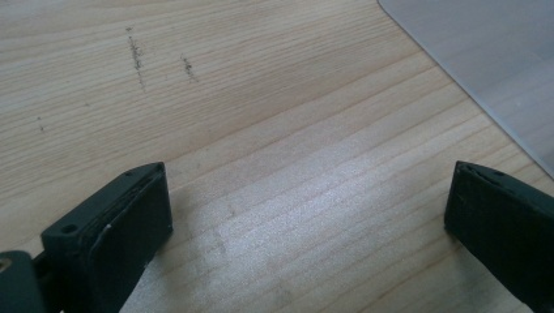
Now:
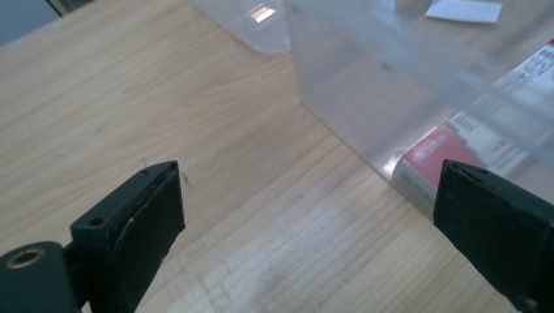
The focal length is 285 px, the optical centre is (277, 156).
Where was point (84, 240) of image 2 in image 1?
on the gripper
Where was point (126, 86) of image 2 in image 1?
out of view
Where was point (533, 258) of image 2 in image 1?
on the gripper
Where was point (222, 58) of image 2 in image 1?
out of view
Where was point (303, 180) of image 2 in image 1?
[370, 104]
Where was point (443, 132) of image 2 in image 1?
out of view
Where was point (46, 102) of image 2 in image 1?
out of view
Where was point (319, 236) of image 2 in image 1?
[388, 188]
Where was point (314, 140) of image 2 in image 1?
[392, 53]
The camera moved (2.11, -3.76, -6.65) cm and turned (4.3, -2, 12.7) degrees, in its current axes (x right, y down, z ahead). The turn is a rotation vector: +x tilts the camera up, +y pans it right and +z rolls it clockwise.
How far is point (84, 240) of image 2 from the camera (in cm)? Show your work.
In image 1: it moves with the camera, so can't triangulate
Estimated depth ≈ 6.0 cm
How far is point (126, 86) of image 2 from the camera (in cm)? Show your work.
In image 1: out of view, so can't triangulate
Estimated depth ≈ 25.6 cm
